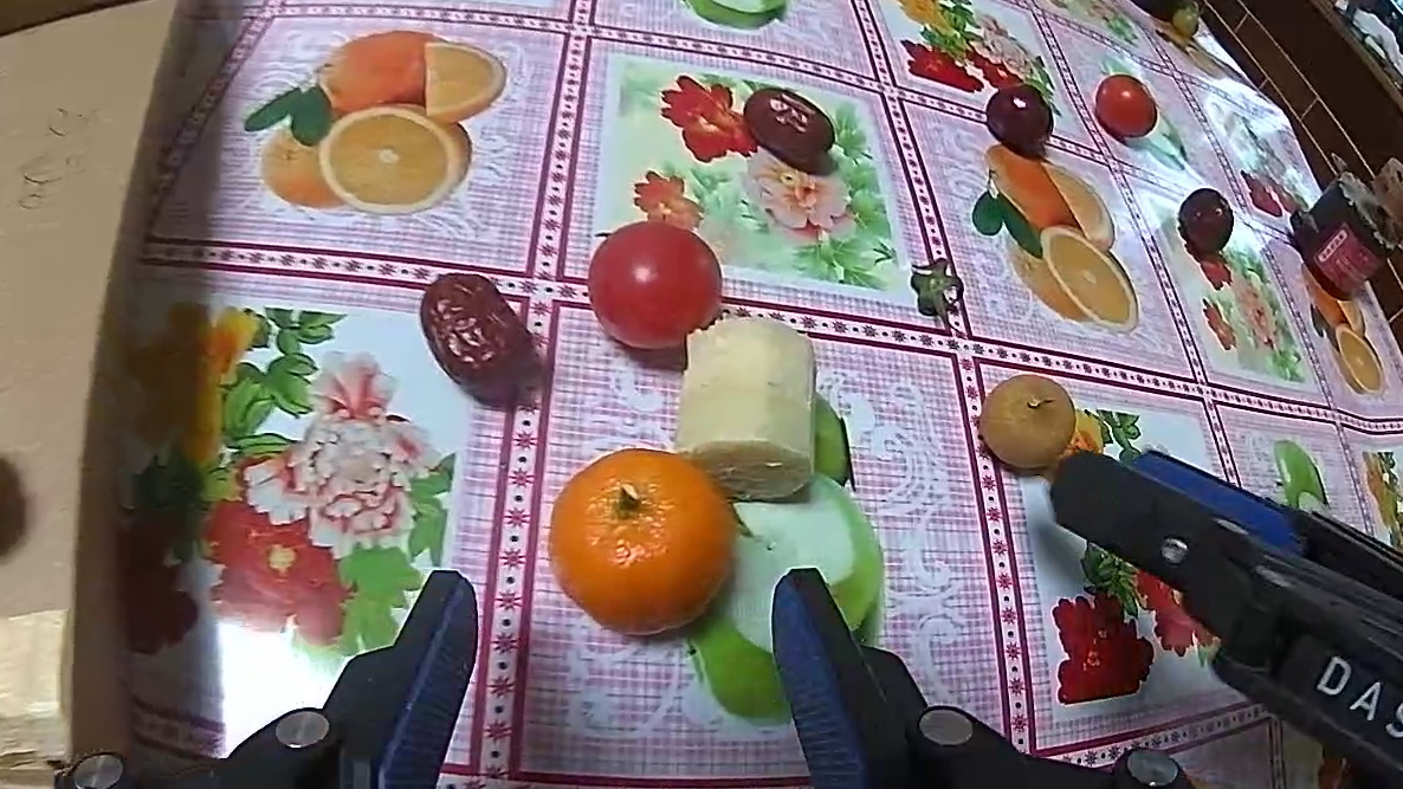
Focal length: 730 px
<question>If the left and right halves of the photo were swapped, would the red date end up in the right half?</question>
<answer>Yes.</answer>
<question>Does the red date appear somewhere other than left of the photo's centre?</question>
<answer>No.</answer>
